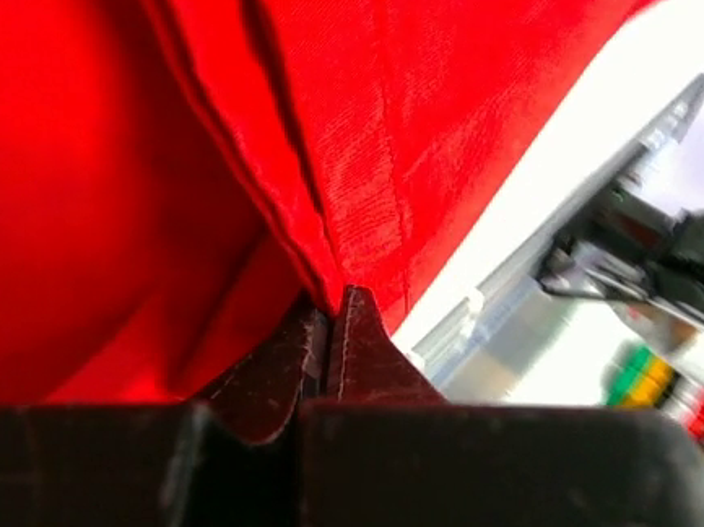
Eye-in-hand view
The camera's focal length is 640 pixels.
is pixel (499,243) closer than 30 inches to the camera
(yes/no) yes
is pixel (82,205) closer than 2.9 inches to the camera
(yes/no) no
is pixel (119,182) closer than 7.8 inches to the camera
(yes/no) yes
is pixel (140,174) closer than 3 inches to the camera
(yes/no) no
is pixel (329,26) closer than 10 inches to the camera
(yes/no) yes
